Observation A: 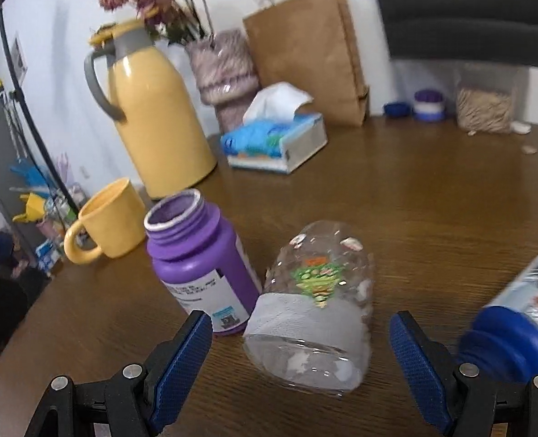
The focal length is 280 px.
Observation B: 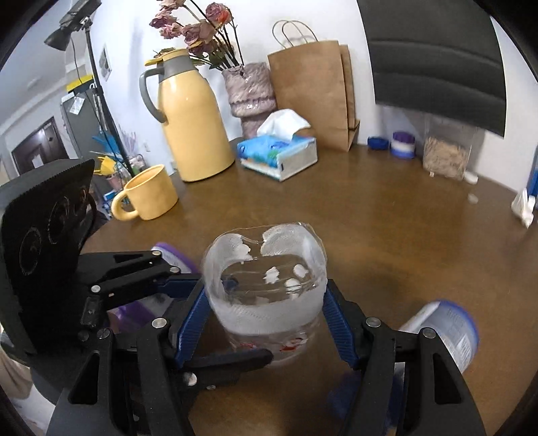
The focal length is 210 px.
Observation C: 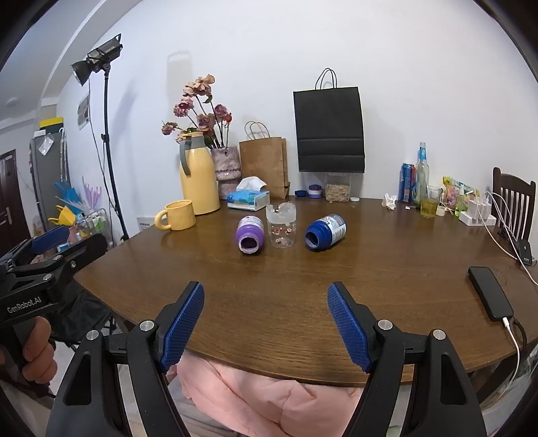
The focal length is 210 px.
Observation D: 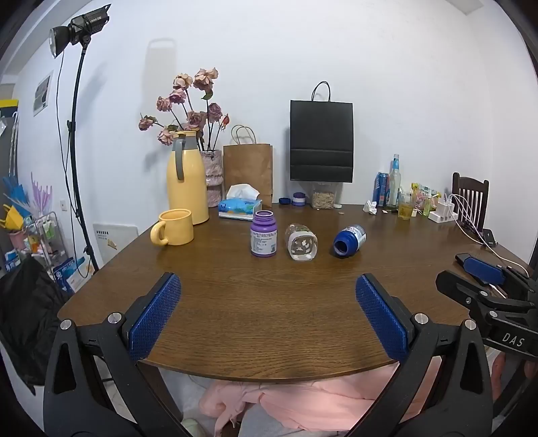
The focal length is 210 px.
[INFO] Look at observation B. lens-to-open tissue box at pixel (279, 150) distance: 13.2 inches.
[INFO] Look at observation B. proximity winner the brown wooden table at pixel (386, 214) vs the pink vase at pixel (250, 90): The brown wooden table.
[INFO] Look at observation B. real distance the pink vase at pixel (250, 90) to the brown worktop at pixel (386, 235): 17.9 inches.
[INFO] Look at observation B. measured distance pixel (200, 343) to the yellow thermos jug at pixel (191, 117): 15.5 inches.
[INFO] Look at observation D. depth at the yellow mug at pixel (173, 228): 19.7 inches.
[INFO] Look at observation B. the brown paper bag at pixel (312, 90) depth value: 15.1 inches.
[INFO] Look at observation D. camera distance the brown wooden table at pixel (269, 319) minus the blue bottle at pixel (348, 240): -6.2 inches.
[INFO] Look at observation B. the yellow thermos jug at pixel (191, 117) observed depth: 14.0 inches.
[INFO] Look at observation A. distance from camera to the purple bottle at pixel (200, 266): 6.5 inches.
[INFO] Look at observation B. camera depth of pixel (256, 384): 5.1 inches.
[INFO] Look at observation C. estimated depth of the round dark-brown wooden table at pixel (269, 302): 12.0 inches.
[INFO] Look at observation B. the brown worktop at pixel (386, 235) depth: 8.5 inches.
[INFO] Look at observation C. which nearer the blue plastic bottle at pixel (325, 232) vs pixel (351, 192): The blue plastic bottle at pixel (325, 232).
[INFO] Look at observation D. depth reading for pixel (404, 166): 34.2 inches.
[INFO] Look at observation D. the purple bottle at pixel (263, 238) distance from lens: 18.0 inches.
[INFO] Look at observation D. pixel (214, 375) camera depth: 7.5 inches.
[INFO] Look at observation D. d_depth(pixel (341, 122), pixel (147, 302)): 24.7 inches.
